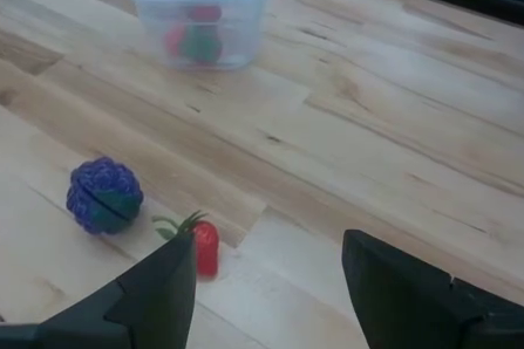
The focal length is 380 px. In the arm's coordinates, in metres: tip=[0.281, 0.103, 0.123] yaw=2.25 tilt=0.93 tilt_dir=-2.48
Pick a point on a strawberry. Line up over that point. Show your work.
Strawberry: at (205, 233)
Going straight down, the gripper lands at: (243, 339)
Error right in the picture: about -0.025 m
Error up in the picture: about 0.059 m
Picture right, in the arm's axes = (cos(yaw), sin(yaw)) = (cos(2.25), sin(2.25)) = (-0.628, 0.778)
Picture up, in the arm's axes = (-sin(yaw), cos(yaw)) = (-0.778, -0.628)
Move = error right * picture right + error up * picture up = -0.025 * (-0.628, 0.778) + 0.059 * (-0.778, -0.628) = (-0.030, -0.057) m
New position = tip + move = (0.281, 0.103) + (-0.030, -0.057) = (0.251, 0.046) m
Length of the move = sqrt((-0.030)^2 + (-0.057)^2) = 0.064 m
Lined up before moving (within 0.02 m)? 0.064 >= 0.02, so no
